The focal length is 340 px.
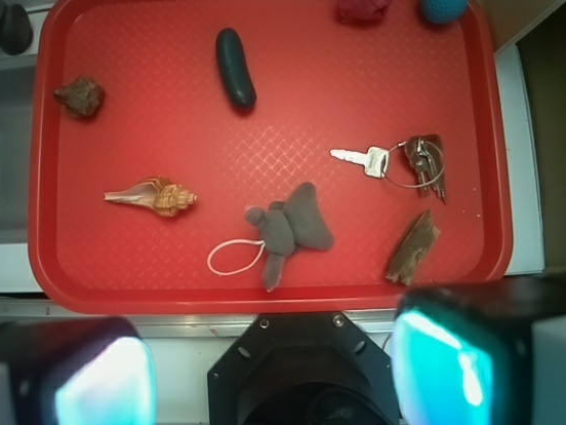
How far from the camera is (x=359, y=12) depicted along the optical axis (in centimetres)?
28.2

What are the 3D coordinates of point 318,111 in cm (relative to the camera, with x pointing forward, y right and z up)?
(29.0, 3.0, 8.6)

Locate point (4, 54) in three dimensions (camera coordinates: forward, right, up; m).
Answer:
(0.296, -0.268, 0.153)

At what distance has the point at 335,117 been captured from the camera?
29.1cm

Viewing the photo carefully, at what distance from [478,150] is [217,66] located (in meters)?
0.238

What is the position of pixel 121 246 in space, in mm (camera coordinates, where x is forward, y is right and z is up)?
(276, -135, -29)

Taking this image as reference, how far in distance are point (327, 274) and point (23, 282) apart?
0.268 meters

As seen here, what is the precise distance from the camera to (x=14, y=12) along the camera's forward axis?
0.892ft

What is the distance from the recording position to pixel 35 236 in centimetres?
26.0

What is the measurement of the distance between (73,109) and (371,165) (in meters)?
0.255

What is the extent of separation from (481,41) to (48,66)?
0.378 metres

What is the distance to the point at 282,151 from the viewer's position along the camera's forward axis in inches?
11.27

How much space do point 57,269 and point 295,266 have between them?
199mm

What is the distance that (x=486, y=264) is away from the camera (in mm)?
278

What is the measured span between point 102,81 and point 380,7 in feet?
0.811

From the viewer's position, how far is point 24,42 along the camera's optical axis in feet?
0.937

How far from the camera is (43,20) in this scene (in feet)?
0.954

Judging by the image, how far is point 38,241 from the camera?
261 mm
